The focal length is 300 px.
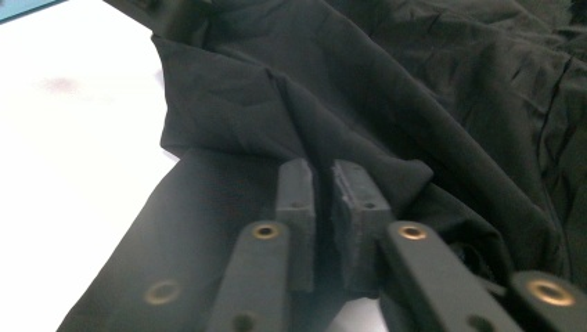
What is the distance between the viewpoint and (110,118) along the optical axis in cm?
16.8

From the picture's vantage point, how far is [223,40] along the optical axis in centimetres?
18.1

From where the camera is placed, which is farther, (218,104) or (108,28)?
(108,28)

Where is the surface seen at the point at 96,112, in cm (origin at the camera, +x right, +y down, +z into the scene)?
(-11.2, -3.0, 17.0)

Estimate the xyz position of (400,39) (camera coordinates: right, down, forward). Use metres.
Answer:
(0.067, -0.079, 0.188)

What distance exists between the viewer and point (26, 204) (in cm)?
14.4

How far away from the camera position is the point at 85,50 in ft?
0.66

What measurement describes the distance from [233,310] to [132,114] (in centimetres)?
15.5

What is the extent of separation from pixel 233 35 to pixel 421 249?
166 millimetres

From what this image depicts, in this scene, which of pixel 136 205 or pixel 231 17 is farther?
pixel 231 17

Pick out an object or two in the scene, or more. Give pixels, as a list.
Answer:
- garment (417,90)

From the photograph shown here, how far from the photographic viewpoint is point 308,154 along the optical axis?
144 millimetres

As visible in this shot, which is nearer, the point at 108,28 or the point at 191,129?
the point at 191,129

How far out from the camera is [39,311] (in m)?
0.12

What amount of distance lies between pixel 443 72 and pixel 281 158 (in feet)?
0.36

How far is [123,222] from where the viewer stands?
0.455 ft

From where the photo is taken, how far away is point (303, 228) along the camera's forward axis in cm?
7.7

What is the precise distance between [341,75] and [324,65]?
0.46 inches
